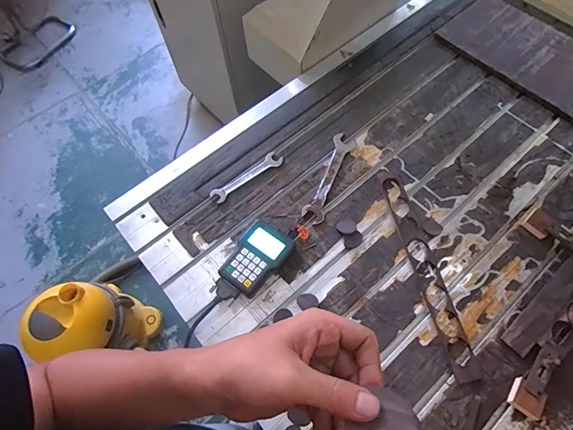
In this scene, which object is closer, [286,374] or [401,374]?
[286,374]

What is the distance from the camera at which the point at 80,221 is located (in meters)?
1.673

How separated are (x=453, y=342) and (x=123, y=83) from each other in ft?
6.878

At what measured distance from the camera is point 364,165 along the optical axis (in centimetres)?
87.0

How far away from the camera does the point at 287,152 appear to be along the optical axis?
89.3 cm

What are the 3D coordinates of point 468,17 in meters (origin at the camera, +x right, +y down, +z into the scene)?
(0.546, -0.592, 1.076)

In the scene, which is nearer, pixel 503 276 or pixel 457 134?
pixel 503 276

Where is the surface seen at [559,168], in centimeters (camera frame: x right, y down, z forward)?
(64.5, -11.0, 84.2)

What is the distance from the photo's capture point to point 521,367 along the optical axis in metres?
0.653

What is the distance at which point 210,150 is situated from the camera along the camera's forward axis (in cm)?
91.7

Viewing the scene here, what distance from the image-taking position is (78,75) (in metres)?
2.123

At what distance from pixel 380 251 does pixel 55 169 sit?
1.791 meters

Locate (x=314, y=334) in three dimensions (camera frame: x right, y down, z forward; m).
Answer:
(0.020, 0.083, 0.250)

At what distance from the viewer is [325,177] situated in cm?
85.1

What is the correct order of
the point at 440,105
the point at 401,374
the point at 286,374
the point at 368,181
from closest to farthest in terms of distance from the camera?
the point at 286,374 < the point at 401,374 < the point at 368,181 < the point at 440,105

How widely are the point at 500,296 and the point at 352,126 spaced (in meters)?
0.512

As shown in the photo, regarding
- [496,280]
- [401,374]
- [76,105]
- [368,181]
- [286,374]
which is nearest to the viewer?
[286,374]

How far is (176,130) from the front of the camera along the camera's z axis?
1.888 meters

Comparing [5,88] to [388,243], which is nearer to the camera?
[388,243]

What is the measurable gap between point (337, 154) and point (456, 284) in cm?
39.4

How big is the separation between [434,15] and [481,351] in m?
0.959

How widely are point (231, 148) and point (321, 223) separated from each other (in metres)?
0.308

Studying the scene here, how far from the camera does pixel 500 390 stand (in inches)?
25.39
